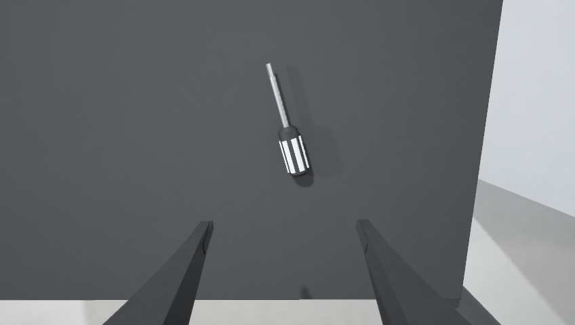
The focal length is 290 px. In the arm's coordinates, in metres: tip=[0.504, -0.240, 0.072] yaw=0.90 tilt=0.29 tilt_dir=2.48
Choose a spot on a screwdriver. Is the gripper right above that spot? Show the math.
Screwdriver: pixel (289, 136)
Going straight down, the gripper lands at: (284, 171)
Offset right in the picture ≈ 0.004 m
Offset up in the picture ≈ 0.032 m
Picture right, in the arm's axes = (cos(yaw), sin(yaw)) = (cos(0.90), sin(0.90)) = (0.622, 0.783)
Picture up, in the arm's axes = (-sin(yaw), cos(yaw)) = (-0.783, 0.622)
Move = offset right × picture right + offset up × picture up = 0.004 × (0.622, 0.783) + 0.032 × (-0.783, 0.622) = (-0.023, 0.023) m
New position = tip + move = (0.504, -0.240) + (-0.023, 0.023) = (0.481, -0.217) m
Length of the move = √((-0.023)² + 0.023²) = 0.033 m
Lined up (within 0.02 m)? 0.033 ≥ 0.02, so no
